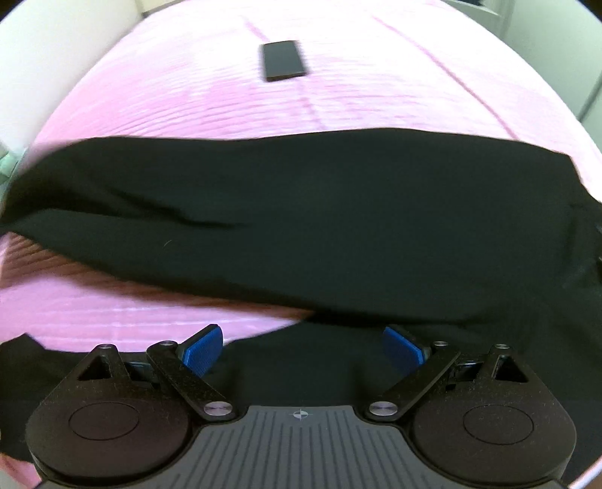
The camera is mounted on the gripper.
Checking: how far is the surface at (218, 110) from my camera right now (inches)? -> About 15 in
Given the surface at (529, 189) and the surface at (434, 382), return the one farther from the camera. -> The surface at (529, 189)
Can you see whether the surface at (428, 193) or the surface at (365, 358) is farther from the camera? -> The surface at (428, 193)
